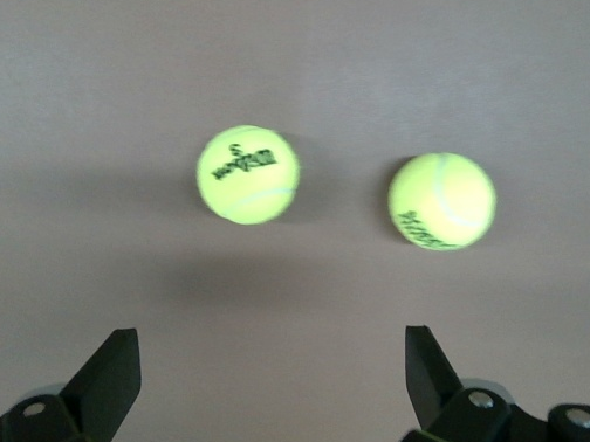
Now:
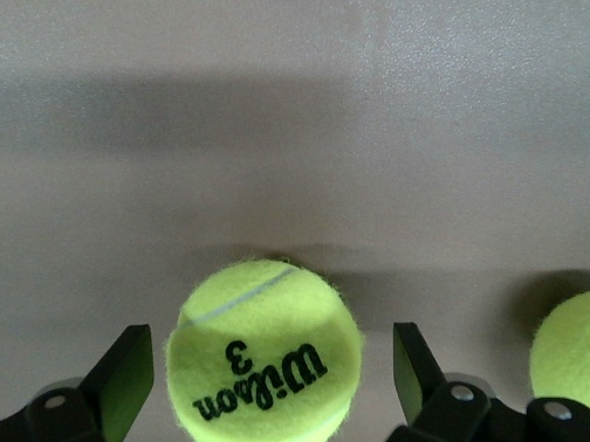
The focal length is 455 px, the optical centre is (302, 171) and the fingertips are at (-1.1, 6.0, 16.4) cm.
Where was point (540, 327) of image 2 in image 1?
[393, 180]
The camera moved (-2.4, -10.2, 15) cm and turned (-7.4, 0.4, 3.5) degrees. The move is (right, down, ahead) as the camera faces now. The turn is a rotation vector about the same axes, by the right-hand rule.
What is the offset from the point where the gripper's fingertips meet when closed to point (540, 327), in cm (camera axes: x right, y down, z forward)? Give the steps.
In image 1: (393, 180)
Lens distortion: small
With the camera's turn undone = (393, 180) rotated by (7.4, -0.4, -3.5) degrees = (389, 116)
Shift in y = 116 − 327 = -211 px
Pixels from centre = 116 − 171 = -55 px
Depth = (focal length × move down − pixels from centre × move ahead) ÷ shift = (455 × (-10.2) − (-55) × 15) ÷ (-211) = (-4641 − (-825)) ÷ (-211) = -3816 ÷ (-211) = 18.1 cm
Right of the camera ≈ 9.6 cm
Down from the camera ≈ 6.3 cm
From the fingertips = (right, down, depth) − fingertips = (9.6, 6.3, 18.1) − (-1.1, 6.0, 16.4) = (10.7, 0.3, 1.7) cm
If I closed now, would that point be between the fingertips? no
